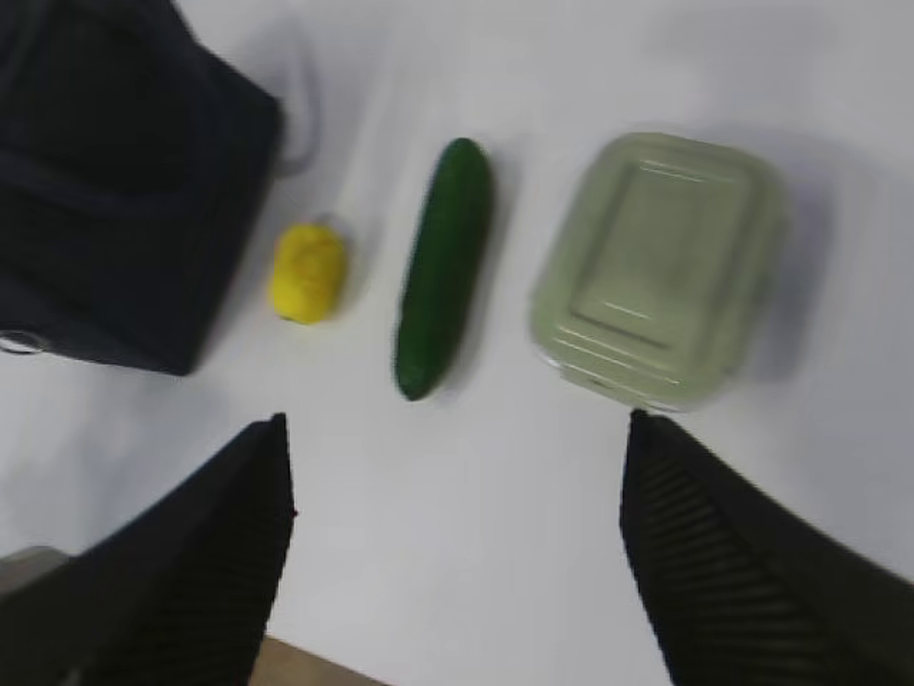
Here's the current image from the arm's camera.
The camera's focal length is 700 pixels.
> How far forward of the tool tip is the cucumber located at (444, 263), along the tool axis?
About 295 mm.
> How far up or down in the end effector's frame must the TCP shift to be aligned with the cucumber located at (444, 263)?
Down 71 mm.
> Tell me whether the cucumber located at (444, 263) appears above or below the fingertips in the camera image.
Above.
